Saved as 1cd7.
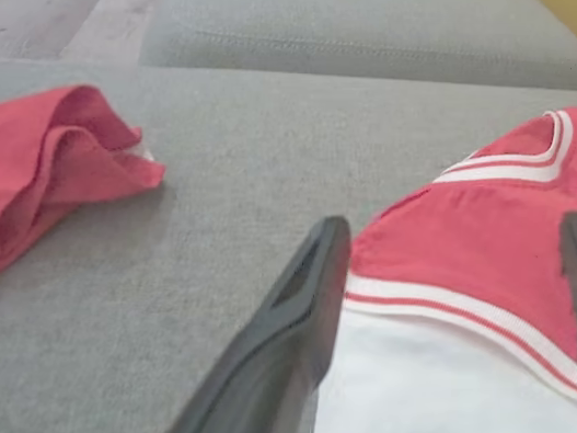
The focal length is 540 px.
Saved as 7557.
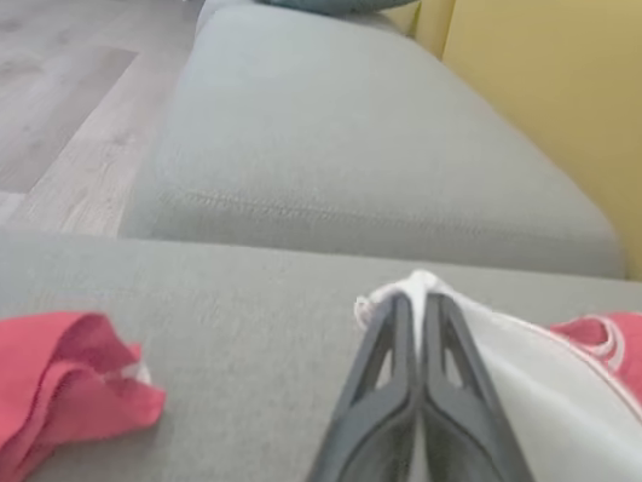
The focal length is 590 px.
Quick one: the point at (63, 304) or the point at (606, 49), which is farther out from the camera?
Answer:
The point at (606, 49)
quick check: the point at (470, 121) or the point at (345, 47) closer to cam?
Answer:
The point at (470, 121)
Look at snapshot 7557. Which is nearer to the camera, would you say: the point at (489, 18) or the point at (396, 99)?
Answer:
The point at (396, 99)
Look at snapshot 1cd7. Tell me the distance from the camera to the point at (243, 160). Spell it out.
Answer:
Thirty-one centimetres
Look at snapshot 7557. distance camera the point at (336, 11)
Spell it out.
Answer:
One hundred sixty-two centimetres
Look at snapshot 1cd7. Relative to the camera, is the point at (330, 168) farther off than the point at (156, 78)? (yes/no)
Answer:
No
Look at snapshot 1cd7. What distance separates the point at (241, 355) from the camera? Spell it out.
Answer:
Eight centimetres
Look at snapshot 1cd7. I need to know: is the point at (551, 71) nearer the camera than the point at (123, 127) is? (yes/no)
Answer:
No
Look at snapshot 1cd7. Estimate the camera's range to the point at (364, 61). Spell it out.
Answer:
Fifty-nine centimetres
